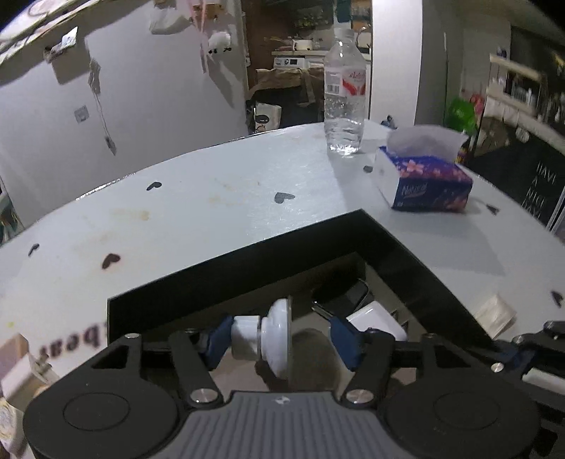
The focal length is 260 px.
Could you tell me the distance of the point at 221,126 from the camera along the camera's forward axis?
980 mm

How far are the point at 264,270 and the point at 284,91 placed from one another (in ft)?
3.249

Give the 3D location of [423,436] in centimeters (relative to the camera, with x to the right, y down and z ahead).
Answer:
(3.1, 3.9, 4.1)

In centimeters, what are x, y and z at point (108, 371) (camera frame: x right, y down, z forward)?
(-5.2, 3.4, 6.1)

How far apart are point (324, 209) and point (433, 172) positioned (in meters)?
0.144

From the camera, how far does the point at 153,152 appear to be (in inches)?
35.57

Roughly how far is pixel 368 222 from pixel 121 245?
0.282 metres

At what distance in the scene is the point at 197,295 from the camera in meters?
0.175

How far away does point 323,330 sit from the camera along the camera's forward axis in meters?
0.195

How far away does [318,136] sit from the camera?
48.9 centimetres

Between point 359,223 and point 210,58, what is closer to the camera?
point 359,223

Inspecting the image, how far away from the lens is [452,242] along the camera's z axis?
25.8cm

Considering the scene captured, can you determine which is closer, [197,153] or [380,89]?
[197,153]

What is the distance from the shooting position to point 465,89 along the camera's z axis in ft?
4.044

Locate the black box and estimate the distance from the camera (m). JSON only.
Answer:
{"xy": [399, 254], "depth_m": 0.167}

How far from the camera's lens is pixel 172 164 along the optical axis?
1.440 feet

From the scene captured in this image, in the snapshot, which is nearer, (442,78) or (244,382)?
(244,382)

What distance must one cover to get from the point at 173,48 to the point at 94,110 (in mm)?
369
